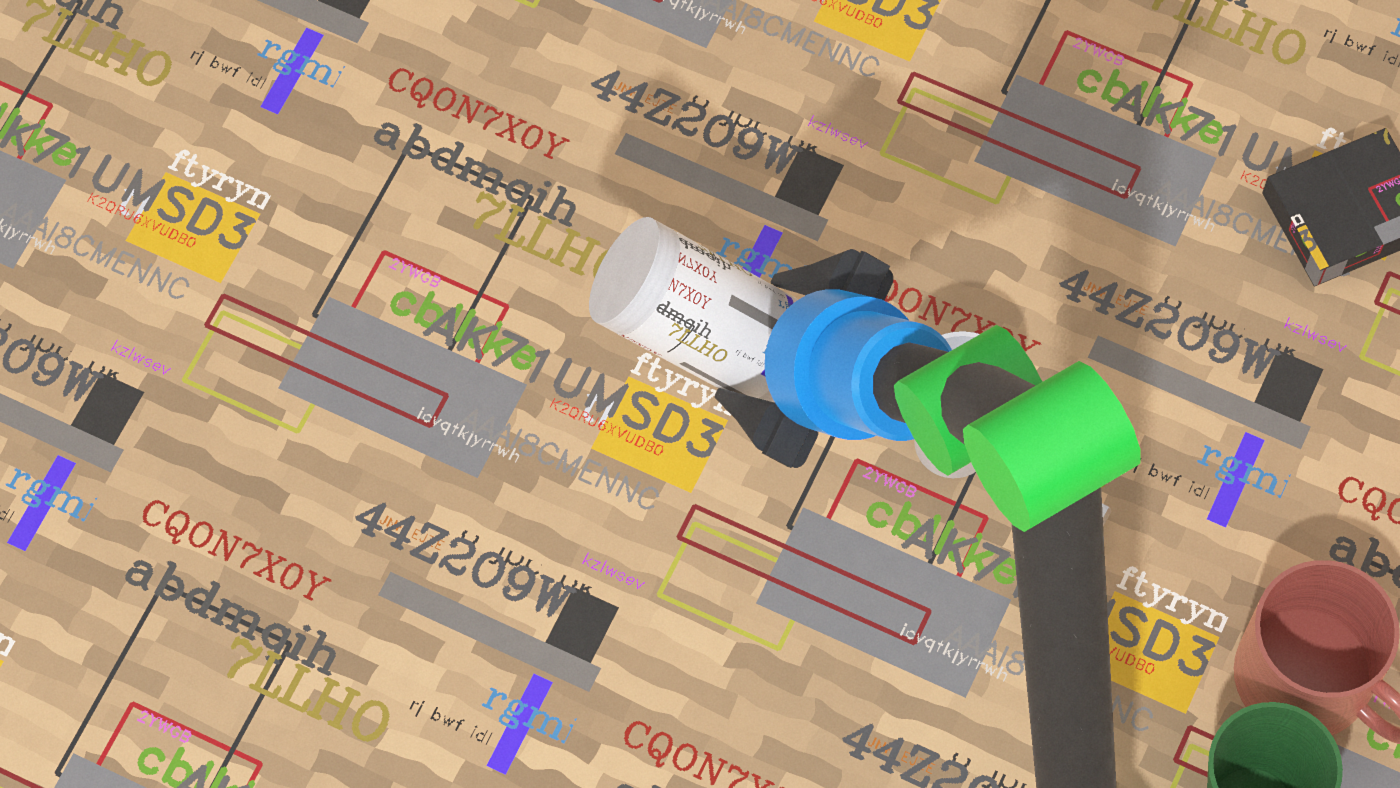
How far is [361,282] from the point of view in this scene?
2.23 metres

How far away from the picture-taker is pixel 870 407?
1813 mm

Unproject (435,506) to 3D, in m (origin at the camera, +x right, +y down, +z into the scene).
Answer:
(-0.167, 0.071, 2.176)

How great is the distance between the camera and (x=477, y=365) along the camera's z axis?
2211 mm

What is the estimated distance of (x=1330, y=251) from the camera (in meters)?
2.21

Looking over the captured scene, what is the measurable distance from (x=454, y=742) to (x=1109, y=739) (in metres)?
0.50

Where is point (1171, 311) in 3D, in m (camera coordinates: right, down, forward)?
(0.304, -0.053, 2.224)

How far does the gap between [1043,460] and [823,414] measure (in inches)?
13.88

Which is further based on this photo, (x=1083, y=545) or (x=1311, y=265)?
(x=1311, y=265)

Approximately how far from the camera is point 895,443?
7.187 feet

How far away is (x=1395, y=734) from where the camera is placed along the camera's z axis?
207.9cm

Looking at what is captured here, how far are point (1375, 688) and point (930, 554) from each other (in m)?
0.29

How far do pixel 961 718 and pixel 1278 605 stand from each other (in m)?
0.21

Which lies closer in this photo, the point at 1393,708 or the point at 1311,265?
the point at 1393,708

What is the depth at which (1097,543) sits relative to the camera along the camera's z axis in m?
1.60

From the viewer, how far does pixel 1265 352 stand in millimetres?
2213

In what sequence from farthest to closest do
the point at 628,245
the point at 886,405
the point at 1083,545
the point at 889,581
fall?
the point at 889,581, the point at 628,245, the point at 886,405, the point at 1083,545
